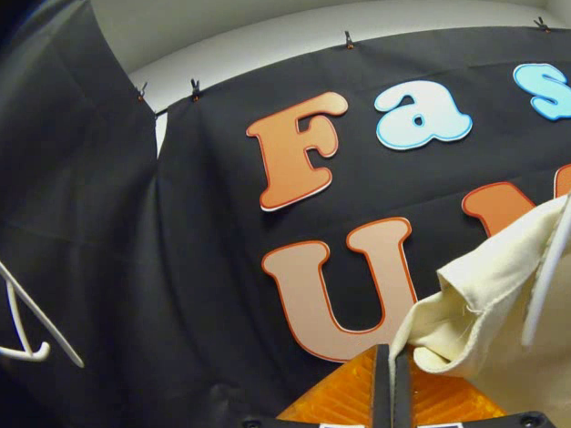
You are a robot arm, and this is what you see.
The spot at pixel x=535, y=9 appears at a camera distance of 108 centimetres.
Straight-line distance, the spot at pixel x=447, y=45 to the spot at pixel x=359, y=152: 51 centimetres.
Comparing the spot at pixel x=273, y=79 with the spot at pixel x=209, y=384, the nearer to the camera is the spot at pixel x=209, y=384.
